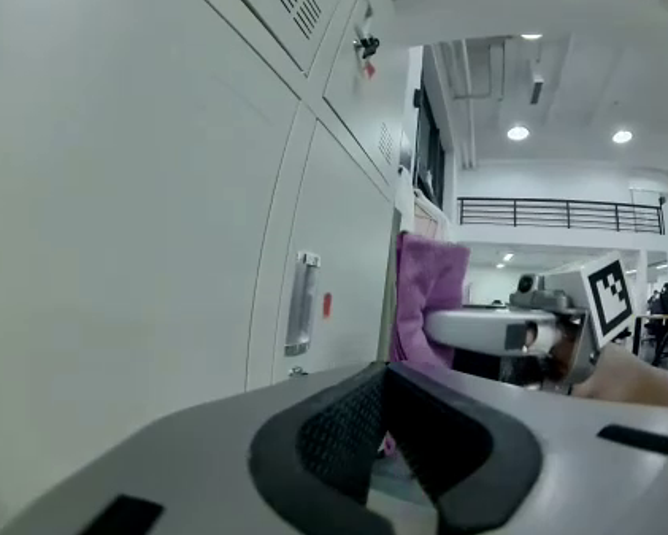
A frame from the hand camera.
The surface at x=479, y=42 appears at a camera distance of 104.0in.
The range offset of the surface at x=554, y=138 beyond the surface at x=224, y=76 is 153.8in.
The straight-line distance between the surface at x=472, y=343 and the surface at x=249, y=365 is 7.2in.
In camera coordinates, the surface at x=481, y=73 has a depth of 129.0in.
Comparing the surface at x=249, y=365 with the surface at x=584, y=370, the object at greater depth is the surface at x=249, y=365.
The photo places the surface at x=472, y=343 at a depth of 5.9in.
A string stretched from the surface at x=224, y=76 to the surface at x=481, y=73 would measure 221.8in.
